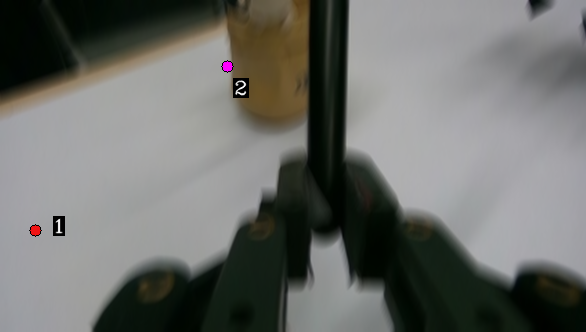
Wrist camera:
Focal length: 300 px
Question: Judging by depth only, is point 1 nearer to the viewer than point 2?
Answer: Yep.

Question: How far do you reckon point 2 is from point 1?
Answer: It comes to 22.2 centimetres.

